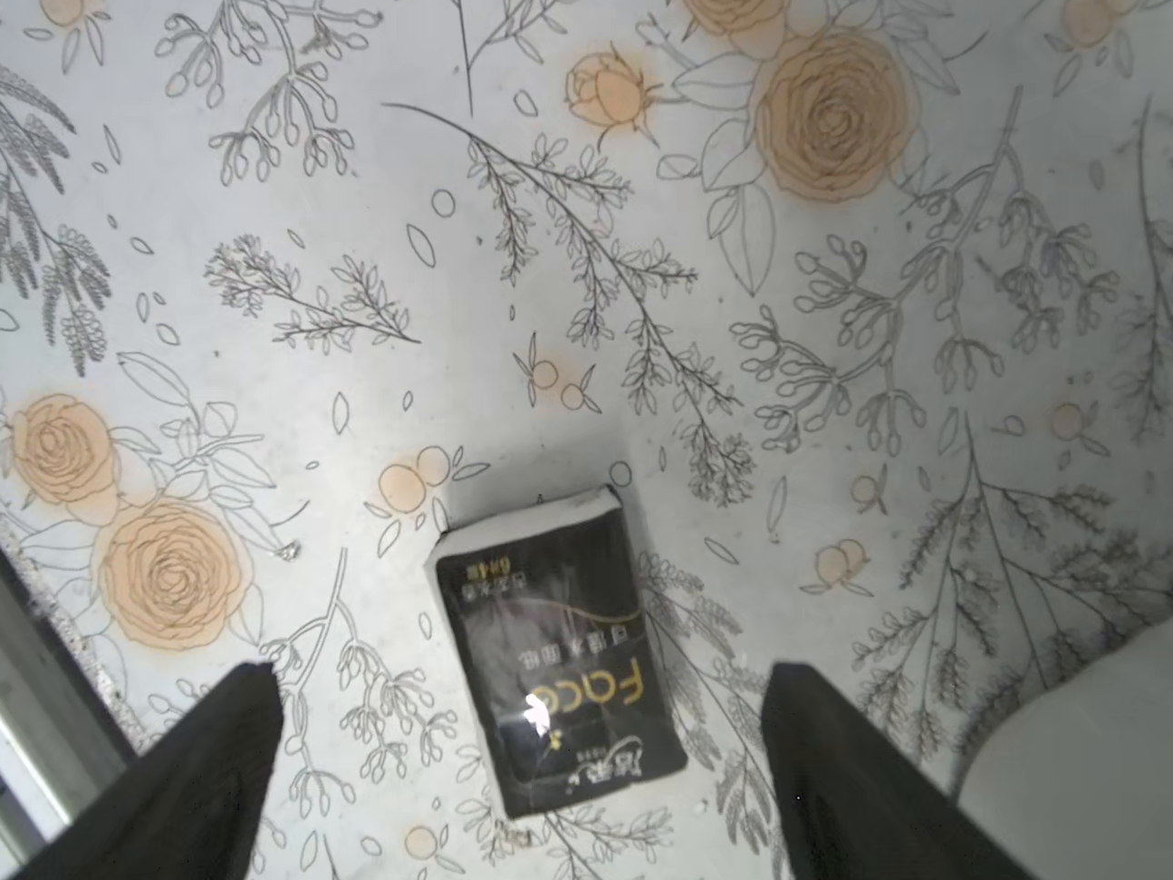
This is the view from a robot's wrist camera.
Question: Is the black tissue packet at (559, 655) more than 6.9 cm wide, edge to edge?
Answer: no

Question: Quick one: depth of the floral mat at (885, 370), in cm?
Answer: ~15.6 cm

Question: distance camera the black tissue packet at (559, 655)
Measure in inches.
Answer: ~5.4 in

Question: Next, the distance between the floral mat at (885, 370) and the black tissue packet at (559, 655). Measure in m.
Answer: ~0.105 m

